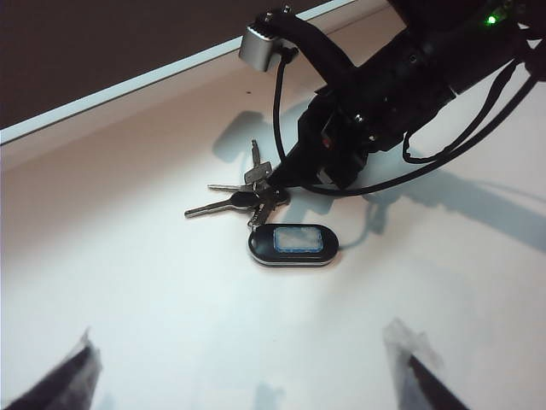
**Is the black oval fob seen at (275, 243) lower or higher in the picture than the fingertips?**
Higher

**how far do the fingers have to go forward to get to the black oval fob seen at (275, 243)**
About 7 inches

